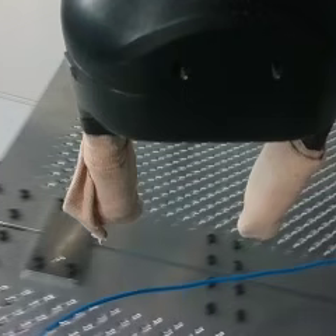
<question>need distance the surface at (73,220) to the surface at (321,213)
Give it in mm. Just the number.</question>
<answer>335</answer>
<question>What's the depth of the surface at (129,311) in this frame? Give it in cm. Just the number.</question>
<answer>38.6</answer>
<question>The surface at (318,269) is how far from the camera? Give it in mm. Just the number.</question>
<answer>493</answer>
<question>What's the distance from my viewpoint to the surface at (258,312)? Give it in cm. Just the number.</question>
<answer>42.3</answer>
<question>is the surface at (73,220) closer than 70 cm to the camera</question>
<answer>yes</answer>
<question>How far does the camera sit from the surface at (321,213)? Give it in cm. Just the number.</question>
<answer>57.8</answer>
